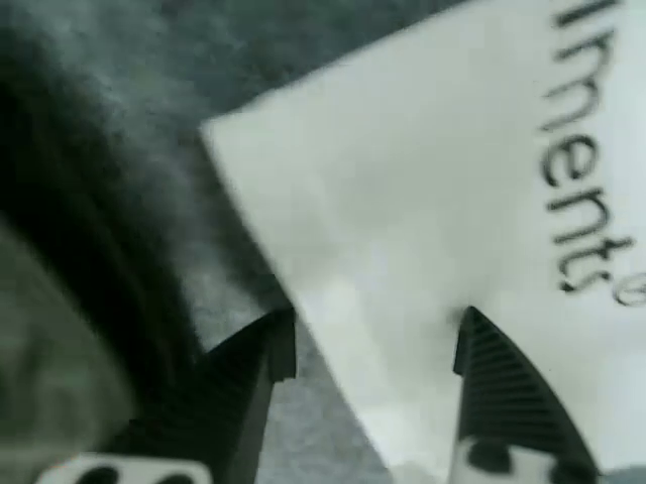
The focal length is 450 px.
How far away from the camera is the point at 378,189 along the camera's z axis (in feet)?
0.36

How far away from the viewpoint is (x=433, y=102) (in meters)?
0.10

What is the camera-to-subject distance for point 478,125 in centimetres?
10.4

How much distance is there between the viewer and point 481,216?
116 mm

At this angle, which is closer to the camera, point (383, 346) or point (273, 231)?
point (273, 231)

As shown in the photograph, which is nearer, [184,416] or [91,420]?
[184,416]

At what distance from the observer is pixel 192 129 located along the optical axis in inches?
3.95

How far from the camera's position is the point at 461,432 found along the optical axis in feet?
0.26

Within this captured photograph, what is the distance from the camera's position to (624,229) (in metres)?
0.12

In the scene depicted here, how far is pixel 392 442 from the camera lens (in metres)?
0.16

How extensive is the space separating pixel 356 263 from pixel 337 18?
5.9 centimetres

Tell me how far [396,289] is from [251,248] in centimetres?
4.1

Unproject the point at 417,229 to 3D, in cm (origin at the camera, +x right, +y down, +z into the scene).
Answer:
(2.5, -0.3, 11.6)

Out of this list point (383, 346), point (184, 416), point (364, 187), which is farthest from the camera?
point (383, 346)

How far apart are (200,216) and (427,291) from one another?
0.211ft

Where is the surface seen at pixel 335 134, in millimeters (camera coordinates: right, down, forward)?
(3, -24, 103)

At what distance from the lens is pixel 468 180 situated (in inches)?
4.35

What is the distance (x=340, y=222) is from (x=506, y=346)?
0.158ft

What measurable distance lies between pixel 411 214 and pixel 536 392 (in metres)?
0.05

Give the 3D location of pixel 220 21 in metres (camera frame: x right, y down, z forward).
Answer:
(-0.020, -0.043, 0.090)

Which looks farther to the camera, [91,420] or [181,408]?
[91,420]

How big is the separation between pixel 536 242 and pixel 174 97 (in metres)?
0.10

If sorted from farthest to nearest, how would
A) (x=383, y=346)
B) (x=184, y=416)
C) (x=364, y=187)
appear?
(x=383, y=346)
(x=364, y=187)
(x=184, y=416)
